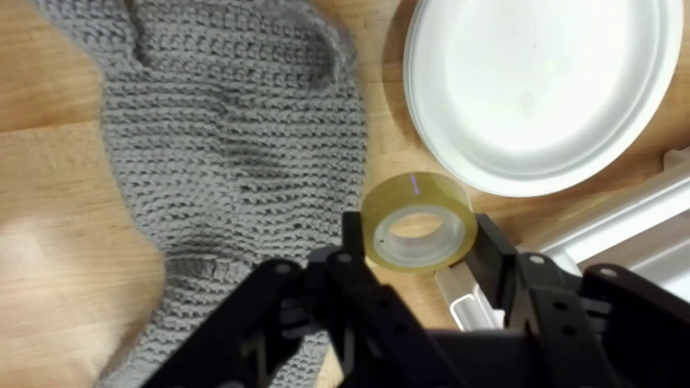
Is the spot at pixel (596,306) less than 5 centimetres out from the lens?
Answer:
No.
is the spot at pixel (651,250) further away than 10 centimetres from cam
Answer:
Yes.
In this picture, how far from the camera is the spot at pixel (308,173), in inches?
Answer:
Roughly 9.1 inches from the viewpoint.
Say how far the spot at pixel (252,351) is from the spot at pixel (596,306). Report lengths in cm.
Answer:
That's roughly 9.6 centimetres.
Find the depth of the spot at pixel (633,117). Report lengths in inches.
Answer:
Maybe 9.1 inches.
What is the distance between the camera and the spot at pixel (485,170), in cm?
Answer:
About 22.7 centimetres.
